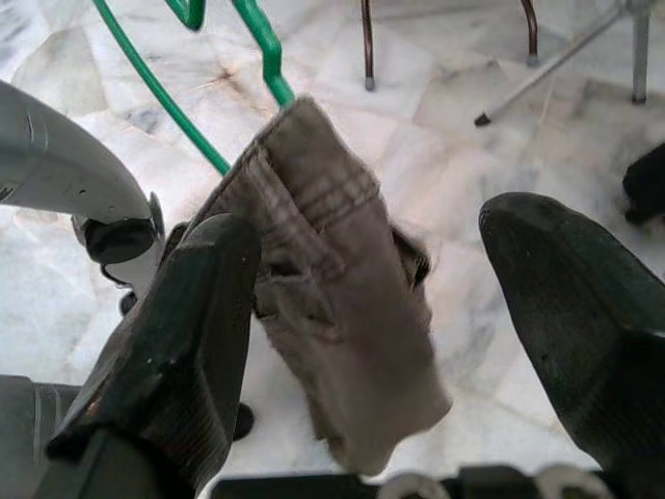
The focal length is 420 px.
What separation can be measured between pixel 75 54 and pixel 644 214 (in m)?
1.412

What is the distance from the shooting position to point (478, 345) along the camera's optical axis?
82.9 cm

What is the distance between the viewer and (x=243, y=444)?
2.440 ft

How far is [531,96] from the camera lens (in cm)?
107.0

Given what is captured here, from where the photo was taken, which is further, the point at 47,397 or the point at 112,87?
the point at 112,87

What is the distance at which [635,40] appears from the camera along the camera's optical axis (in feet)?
2.927

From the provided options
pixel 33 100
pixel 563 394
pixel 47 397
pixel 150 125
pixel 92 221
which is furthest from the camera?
pixel 150 125

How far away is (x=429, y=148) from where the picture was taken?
99.9 cm

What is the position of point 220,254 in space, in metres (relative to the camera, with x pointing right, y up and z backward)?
(-0.019, -0.002, -0.073)

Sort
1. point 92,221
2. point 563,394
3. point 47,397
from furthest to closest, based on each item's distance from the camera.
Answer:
point 92,221
point 47,397
point 563,394

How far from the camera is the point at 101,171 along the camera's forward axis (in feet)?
1.338

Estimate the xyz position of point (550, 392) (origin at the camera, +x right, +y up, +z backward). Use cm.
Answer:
(4.0, -2.7, -7.6)

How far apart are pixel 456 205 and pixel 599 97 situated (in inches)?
20.21

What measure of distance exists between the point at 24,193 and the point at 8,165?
0.038 metres

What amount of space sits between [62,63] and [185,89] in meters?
0.341

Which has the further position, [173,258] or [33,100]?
[33,100]

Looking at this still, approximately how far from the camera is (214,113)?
1058 millimetres

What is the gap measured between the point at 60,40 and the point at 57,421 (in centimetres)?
122.4

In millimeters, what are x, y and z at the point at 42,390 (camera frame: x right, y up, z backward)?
(-200, -100, -288)

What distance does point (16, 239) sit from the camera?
0.915 m

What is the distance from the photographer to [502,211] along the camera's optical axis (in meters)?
0.089

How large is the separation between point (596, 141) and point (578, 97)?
14.4 centimetres

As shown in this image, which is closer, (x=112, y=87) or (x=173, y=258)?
(x=173, y=258)
